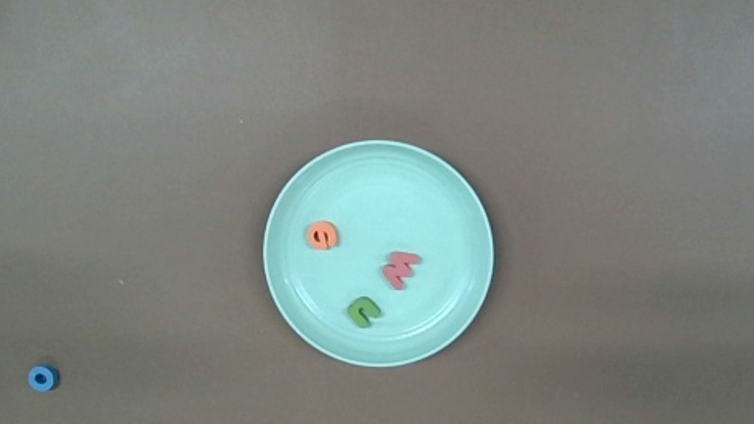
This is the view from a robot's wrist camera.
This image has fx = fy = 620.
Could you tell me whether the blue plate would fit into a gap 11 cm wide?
no
